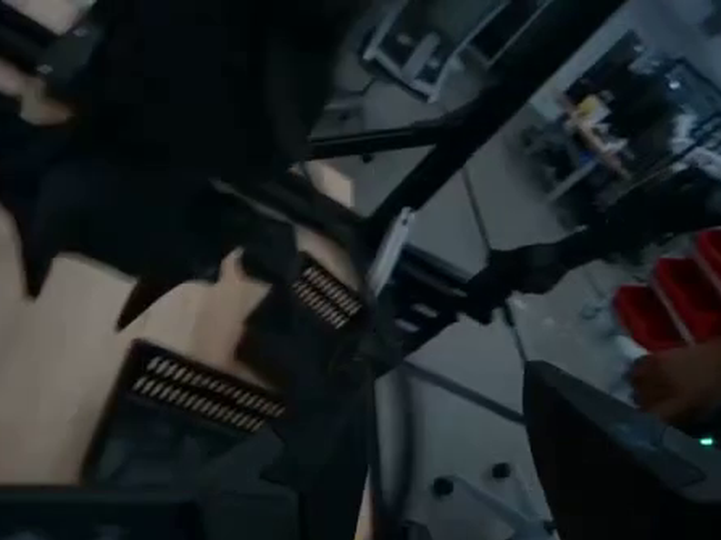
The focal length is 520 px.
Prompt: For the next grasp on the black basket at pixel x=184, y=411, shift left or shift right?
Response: The black basket at pixel x=184, y=411? left.

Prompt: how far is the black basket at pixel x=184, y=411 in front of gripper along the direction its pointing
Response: Approx. 0.273 m.

